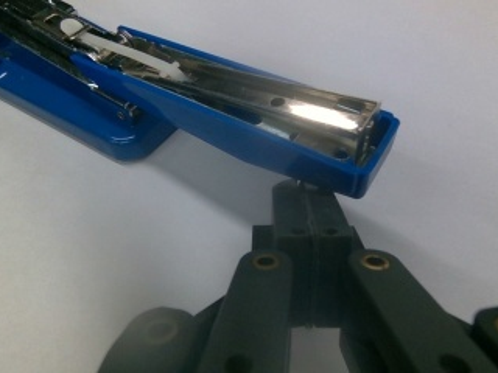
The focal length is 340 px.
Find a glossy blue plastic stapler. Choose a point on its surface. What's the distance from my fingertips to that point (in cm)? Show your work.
Where the fingertips would meet: pixel (295, 205), depth ≈ 11.2 cm
Glossy blue plastic stapler: pixel (119, 86), depth ≈ 12.0 cm
Forward = object depth - fingertip depth = 12.0 - 11.2 = 0.8 cm
Right of the fingertips ≈ -6.2 cm
Down from the fingertips ≈ -4.2 cm
Total distance = sqrt(forward^2 + right^2 + down^2) = sqrt(0.8^2 + (-6.2)^2 + (-4.2)^2) = 7.5 cm
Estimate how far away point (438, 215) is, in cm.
12.5
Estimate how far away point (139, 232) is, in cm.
11.8
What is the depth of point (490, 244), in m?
0.118
